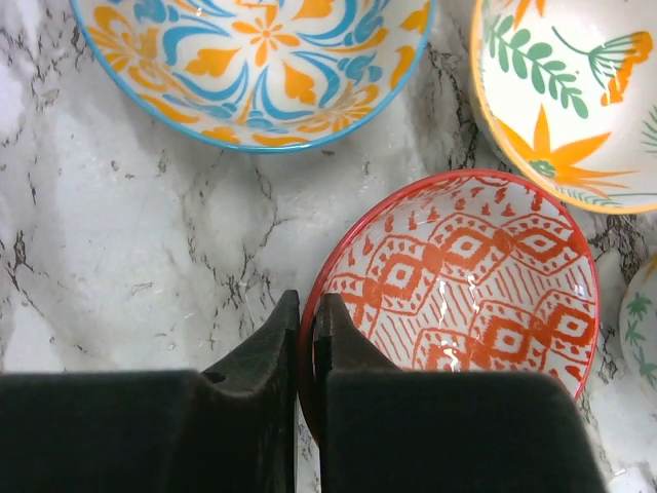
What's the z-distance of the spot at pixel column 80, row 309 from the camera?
175 mm.
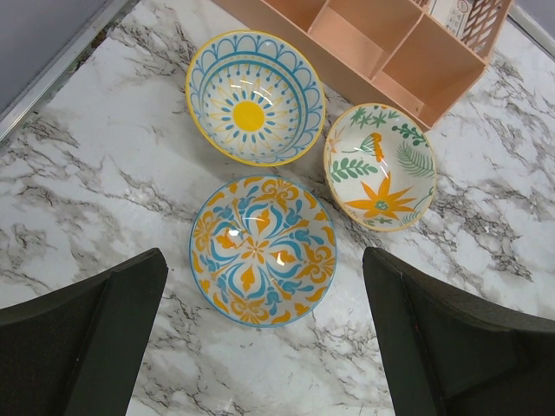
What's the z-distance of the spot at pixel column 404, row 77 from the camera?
388 mm.
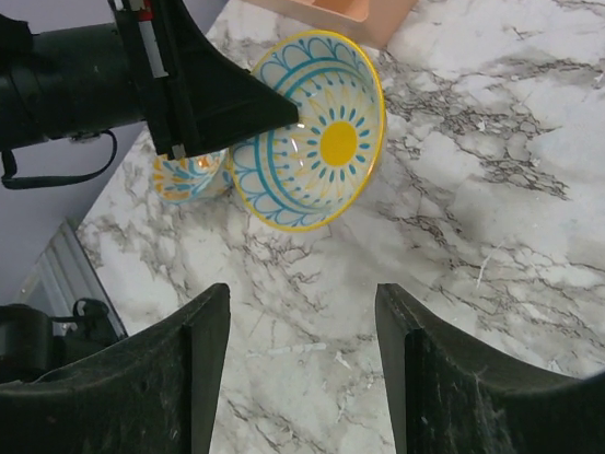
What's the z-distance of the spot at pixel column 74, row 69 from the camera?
233 mm.
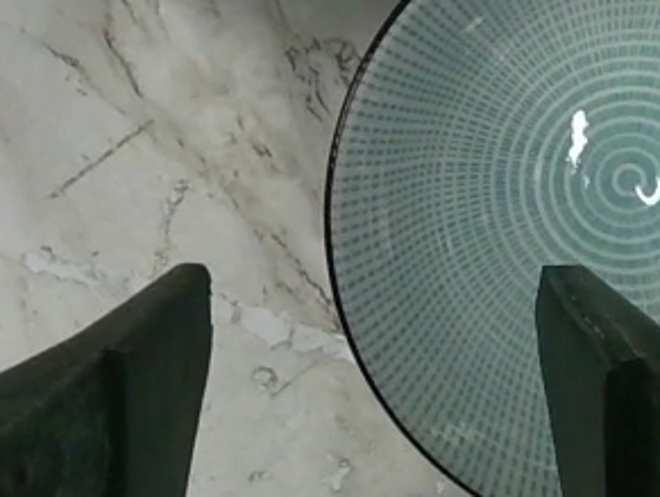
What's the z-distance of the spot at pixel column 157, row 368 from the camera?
119 mm.
